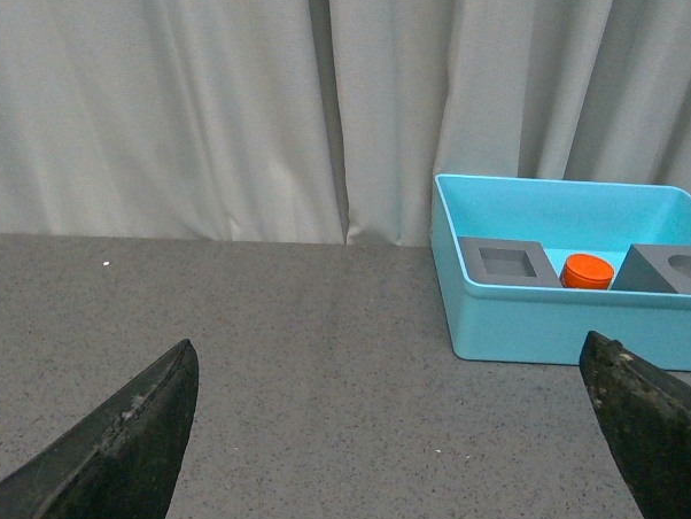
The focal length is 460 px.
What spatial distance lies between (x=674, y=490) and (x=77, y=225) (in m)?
0.722

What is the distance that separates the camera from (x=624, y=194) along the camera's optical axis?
608 mm

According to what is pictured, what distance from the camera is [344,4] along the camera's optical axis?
1.559 ft

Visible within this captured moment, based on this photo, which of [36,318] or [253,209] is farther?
[253,209]

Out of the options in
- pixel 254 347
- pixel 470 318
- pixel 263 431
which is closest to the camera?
pixel 263 431

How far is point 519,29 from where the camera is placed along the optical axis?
0.498 metres

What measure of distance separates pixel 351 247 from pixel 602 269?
31.0 centimetres

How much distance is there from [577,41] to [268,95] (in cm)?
35.5

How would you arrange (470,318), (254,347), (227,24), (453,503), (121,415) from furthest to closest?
(227,24), (254,347), (470,318), (453,503), (121,415)

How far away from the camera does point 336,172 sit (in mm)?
601

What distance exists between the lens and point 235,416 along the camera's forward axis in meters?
0.401

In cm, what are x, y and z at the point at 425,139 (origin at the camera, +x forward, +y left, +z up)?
(58.5, -10.1, 15.2)

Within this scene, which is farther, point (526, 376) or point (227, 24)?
point (227, 24)

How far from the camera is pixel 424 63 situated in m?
0.534

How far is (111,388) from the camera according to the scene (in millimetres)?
422

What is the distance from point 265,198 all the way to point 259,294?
14.5 centimetres

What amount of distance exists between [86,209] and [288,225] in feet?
0.924

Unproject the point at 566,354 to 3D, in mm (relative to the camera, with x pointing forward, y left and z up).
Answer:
(452, -219, -94)

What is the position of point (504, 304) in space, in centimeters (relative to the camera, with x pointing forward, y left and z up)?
(41.2, -14.3, -4.1)

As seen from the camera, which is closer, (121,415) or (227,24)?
(121,415)

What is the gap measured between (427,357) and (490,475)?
0.438ft

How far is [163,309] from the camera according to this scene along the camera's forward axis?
520 mm

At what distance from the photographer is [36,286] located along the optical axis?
547 millimetres
